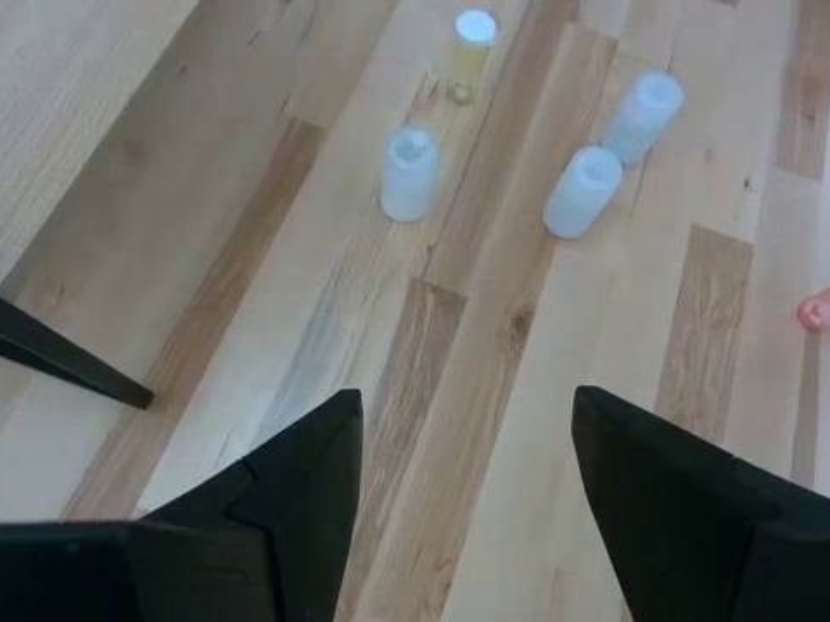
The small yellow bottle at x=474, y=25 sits 329 millimetres from the gripper's fingertips.
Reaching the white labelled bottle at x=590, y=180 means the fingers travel 92 millimetres right, 19 millimetres up and 243 millimetres forward.
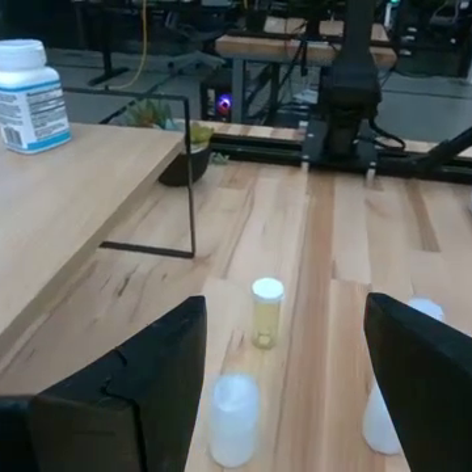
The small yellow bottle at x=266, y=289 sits 243 millimetres from the gripper's fingertips.
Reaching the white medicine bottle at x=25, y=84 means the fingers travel 184 millimetres left, 58 millimetres up and 254 millimetres forward.
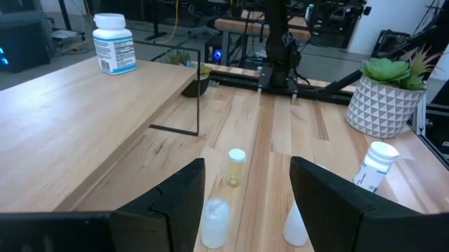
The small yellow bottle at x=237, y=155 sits 243 millimetres from the gripper's fingertips.
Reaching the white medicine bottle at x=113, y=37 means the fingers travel 175 millimetres left, 69 millimetres up and 255 millimetres forward.
